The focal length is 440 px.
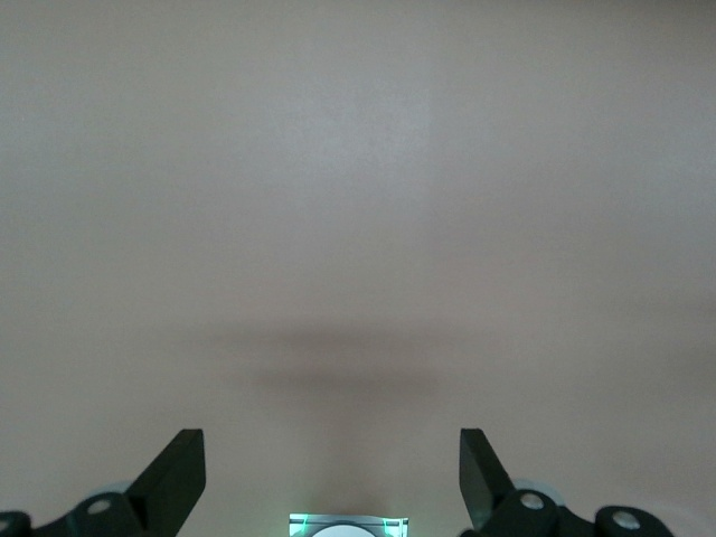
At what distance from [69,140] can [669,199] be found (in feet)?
2.838

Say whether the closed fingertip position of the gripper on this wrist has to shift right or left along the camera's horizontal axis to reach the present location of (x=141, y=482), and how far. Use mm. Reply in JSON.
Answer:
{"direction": "left", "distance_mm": 49}

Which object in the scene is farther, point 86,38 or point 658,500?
point 658,500

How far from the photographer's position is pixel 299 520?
0.707 m

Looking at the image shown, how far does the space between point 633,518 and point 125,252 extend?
0.678m

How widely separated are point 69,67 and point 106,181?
0.157 m

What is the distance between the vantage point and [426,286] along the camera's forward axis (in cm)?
64.8

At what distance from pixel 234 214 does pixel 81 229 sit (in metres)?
0.225

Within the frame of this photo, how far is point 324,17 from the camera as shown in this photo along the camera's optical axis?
1.906ft

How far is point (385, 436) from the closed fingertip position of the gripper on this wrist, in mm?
558

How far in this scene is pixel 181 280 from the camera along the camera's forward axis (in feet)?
2.099

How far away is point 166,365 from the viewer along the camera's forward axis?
0.660 meters

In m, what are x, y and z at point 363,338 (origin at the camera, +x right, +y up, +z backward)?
(0.002, -0.099, -0.660)

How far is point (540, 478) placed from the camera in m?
0.696

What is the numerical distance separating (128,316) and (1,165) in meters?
0.272

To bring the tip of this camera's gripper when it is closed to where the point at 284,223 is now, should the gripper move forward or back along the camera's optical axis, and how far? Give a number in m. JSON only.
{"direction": "forward", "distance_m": 0.464}

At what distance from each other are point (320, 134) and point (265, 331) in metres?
0.299

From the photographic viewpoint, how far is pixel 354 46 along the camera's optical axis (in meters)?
0.588

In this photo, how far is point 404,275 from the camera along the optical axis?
644 millimetres

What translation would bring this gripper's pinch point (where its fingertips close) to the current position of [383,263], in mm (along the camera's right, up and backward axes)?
(42, 77, -476)

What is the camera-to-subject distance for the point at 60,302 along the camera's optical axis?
0.641 metres

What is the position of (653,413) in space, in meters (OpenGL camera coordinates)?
(0.464, -0.222, -0.682)

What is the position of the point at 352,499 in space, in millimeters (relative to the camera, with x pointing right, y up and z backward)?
(-14, -367, -700)
